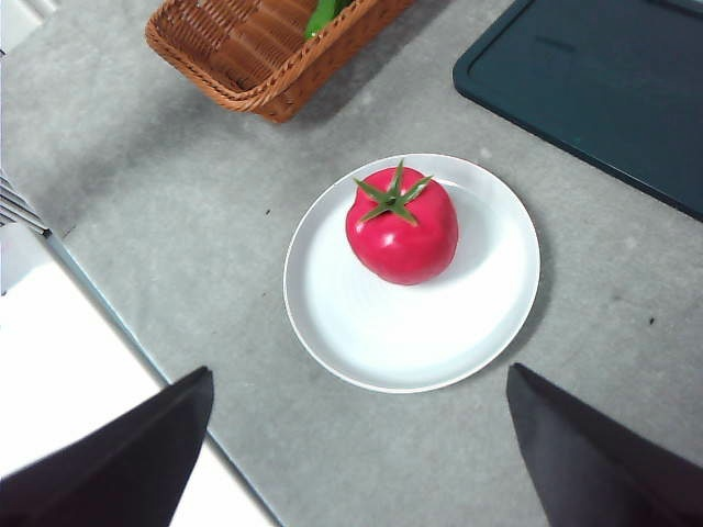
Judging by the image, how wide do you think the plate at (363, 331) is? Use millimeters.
Maybe 185 mm.
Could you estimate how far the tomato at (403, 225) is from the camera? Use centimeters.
The tomato at (403, 225) sits about 31 cm away.
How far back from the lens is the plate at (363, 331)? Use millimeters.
361 mm from the camera.
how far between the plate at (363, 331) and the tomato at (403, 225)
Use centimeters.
Close to 9 cm.
